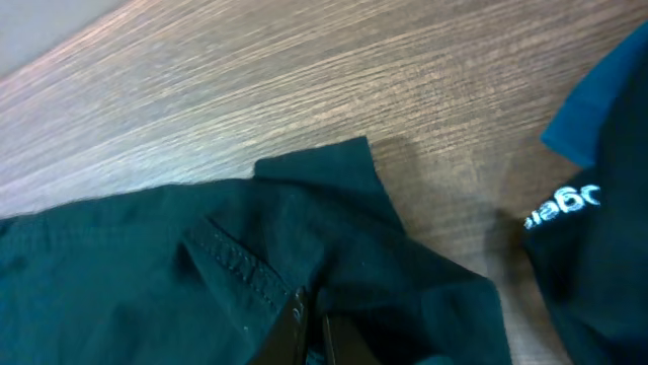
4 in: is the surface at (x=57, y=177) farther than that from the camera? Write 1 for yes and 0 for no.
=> 1
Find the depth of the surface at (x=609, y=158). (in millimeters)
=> It's roughly 103 mm from the lens.
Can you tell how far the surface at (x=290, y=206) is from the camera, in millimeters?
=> 148 mm or so.
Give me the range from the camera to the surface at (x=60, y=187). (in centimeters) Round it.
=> 23 cm, roughly.
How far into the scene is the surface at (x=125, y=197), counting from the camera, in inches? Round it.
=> The camera is 8 in from the surface at (x=125, y=197).
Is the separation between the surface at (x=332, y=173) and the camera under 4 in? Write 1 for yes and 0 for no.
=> 0
